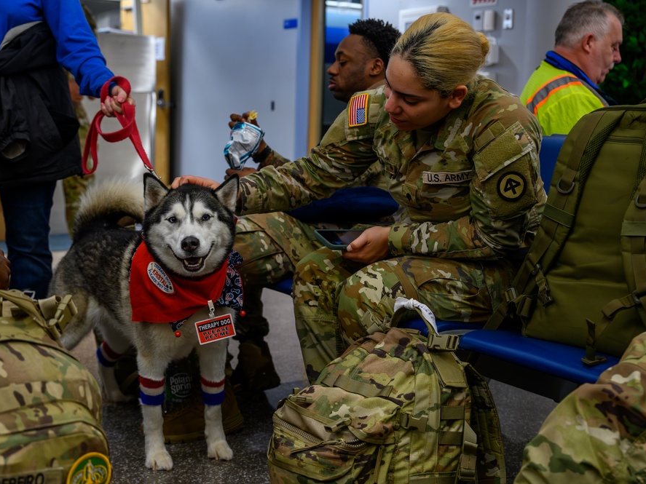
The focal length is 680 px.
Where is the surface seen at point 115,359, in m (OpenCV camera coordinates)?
(-0.78, 0.44, 2.56)

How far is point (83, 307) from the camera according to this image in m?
2.36

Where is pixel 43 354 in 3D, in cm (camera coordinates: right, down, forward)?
(-53, 21, 127)

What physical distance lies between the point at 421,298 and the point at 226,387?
93 cm

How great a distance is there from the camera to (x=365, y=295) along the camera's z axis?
6.02 ft

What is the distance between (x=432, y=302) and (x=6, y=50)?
1.58m

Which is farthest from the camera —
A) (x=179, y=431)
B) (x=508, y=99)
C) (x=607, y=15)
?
(x=607, y=15)

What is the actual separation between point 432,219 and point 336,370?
2.01 feet

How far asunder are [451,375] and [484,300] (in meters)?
0.40

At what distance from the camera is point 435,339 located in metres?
1.53

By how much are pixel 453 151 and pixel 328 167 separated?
509 mm

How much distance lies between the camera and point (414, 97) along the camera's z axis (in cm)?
184

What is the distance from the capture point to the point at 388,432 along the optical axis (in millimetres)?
1462

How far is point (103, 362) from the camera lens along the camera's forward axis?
256 cm

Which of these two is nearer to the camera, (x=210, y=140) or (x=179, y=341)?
(x=179, y=341)

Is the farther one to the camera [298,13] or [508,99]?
[298,13]

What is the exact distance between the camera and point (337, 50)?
2827mm

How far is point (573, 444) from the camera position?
1.17 m

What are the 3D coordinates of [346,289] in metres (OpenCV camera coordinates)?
(0.06, 0.13, 1.89)

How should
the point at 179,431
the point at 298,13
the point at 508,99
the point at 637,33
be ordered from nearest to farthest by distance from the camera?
1. the point at 508,99
2. the point at 179,431
3. the point at 637,33
4. the point at 298,13

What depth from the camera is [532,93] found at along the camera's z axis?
10.4ft

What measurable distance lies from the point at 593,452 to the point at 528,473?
0.38ft

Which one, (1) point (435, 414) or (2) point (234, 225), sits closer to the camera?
(1) point (435, 414)
